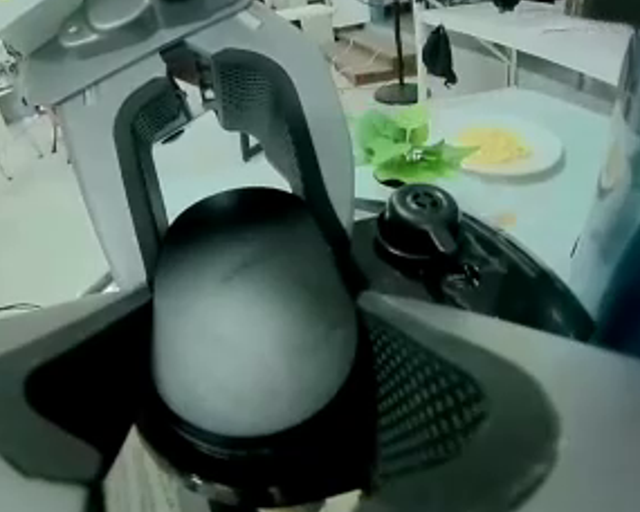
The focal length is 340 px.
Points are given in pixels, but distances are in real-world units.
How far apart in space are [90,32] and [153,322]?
10.8 cm

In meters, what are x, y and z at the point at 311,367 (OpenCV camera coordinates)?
(-0.002, 0.025, 0.080)

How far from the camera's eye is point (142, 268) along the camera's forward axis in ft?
0.367

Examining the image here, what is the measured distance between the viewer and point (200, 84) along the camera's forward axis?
13.8 cm

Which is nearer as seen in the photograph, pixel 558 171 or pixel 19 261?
pixel 558 171

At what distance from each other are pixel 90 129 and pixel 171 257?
61 mm

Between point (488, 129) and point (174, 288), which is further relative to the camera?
point (488, 129)

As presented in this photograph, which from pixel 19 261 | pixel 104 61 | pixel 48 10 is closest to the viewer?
pixel 48 10

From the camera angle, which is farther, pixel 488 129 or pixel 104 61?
pixel 488 129

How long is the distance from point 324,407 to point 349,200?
75mm

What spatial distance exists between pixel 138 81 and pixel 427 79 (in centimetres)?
179.7

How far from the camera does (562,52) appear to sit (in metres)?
0.716

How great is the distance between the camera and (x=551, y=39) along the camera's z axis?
752 millimetres

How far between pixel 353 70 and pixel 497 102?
258.6cm

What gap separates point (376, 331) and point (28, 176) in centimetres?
299.2

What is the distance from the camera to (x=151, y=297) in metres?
0.090

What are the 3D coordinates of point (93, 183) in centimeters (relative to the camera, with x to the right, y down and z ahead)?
(-8.2, -2.2, 10.5)

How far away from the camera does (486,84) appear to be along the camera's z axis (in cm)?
191.5

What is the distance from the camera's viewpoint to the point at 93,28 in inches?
3.48

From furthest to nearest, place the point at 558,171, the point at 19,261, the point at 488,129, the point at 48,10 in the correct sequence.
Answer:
the point at 19,261 > the point at 488,129 > the point at 558,171 > the point at 48,10

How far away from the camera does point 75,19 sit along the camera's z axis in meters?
0.087

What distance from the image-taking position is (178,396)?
75 mm

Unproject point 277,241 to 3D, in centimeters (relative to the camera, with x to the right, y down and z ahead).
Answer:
(-1.3, -0.4, 10.3)
